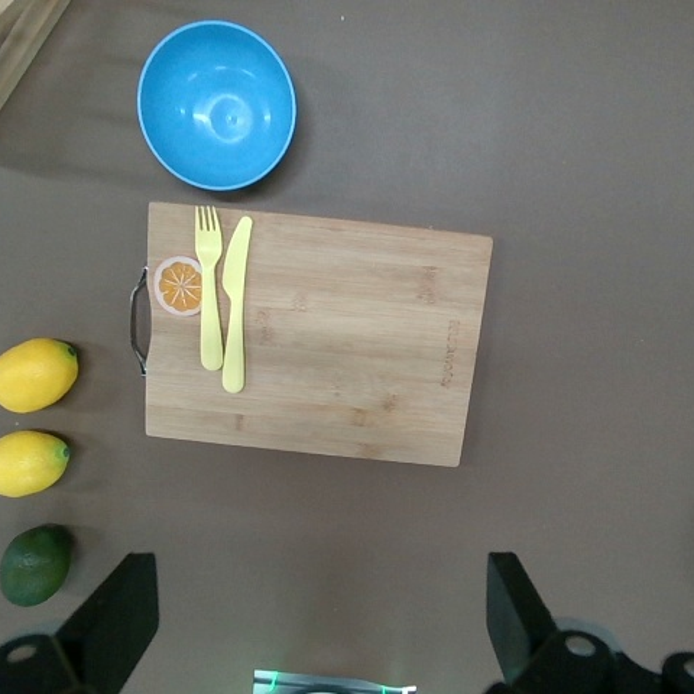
Is the arm lined up on the wooden cutting board @ [365, 311], give or take 5.1 centimeters?
no

Which direction, up or down in its own view, must the hand go to point right at the orange @ [178, 292]?
up

what's the side-to-side gap from the fingers to the orange @ [178, 292]
(Unit: centimeters)
left by 16.4 centimeters

How far forward, along the gripper's axis, is the wooden cutting board @ [365, 311] from the tips of the jaws (centimeters)?
approx. 39.3 centimeters

Camera distance of the orange @ [178, 292] (centimeters)?
approx. 53.8 centimeters

